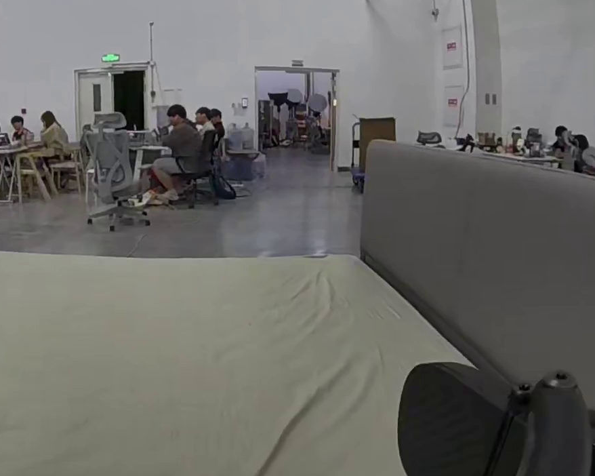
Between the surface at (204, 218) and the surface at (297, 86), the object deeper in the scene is the surface at (297, 86).
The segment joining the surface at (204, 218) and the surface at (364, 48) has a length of 5.5 m.
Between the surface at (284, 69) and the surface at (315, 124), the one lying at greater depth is the surface at (315, 124).
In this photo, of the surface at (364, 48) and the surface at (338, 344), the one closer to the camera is the surface at (338, 344).
